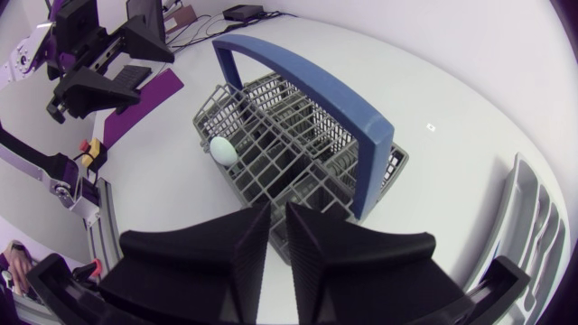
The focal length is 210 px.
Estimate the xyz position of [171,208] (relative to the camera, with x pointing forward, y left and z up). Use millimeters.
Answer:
(321, 196, -100)

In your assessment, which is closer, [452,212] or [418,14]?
[452,212]

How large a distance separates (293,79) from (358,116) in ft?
0.15

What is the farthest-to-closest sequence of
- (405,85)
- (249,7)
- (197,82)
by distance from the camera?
(249,7), (197,82), (405,85)

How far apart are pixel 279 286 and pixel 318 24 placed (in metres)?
0.81

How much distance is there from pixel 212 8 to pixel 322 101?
5.760 ft

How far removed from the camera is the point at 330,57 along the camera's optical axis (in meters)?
0.51

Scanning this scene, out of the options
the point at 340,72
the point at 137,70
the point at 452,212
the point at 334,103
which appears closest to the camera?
the point at 334,103

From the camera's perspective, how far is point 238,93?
241 mm

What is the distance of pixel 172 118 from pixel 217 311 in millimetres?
530

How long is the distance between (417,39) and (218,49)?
56.7 cm

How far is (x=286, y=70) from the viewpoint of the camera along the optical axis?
4.55 inches

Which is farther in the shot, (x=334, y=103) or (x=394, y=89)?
(x=394, y=89)

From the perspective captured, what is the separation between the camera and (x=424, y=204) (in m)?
0.24

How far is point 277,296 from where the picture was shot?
0.710 ft

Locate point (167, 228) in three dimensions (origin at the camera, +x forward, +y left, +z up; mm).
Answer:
(297, 195, -132)

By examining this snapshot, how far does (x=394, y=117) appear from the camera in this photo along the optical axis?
0.35m

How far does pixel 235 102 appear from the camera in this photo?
0.830 feet

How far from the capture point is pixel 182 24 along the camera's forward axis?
5.398ft

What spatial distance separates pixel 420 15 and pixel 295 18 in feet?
1.74

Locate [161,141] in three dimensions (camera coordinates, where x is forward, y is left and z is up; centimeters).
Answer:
(43.2, 28.6, 2.6)

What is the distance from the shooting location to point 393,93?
386 millimetres
